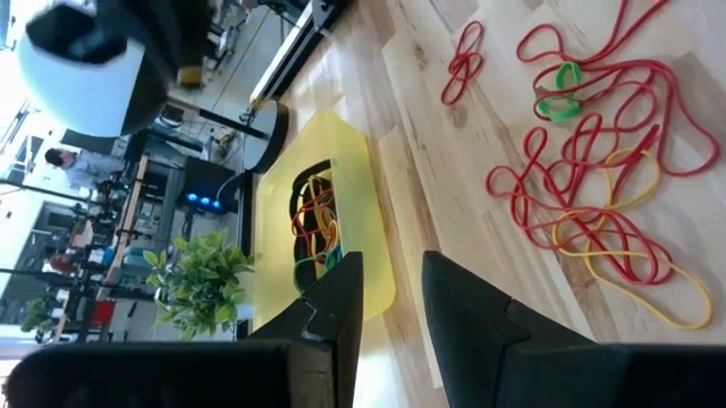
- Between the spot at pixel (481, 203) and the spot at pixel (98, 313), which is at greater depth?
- The farther one is the spot at pixel (98, 313).
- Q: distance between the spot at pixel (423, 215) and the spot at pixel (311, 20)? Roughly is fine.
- Around 54 cm, point to point.
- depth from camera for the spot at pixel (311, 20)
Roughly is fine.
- Roughly 71 cm.
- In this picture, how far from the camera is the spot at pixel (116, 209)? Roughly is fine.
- The spot at pixel (116, 209) sits about 368 cm away.
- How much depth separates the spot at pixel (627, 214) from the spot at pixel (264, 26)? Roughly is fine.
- I'd say 422 cm.
